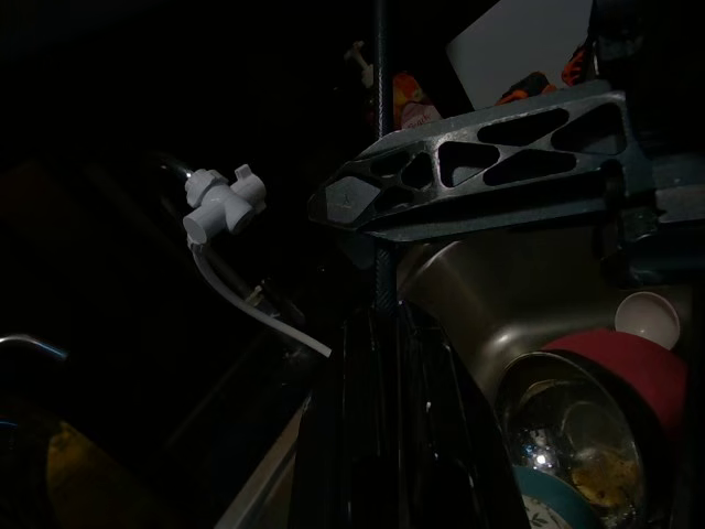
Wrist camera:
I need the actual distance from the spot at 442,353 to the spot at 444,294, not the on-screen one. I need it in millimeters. roughly 590 millimeters
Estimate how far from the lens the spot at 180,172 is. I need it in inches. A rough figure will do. roughly 16 inches
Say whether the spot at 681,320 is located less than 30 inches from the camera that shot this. yes
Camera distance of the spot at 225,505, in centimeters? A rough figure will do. roughly 46 centimeters
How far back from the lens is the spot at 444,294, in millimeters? roughly 655 millimeters
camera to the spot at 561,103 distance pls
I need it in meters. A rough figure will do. roughly 0.09 meters
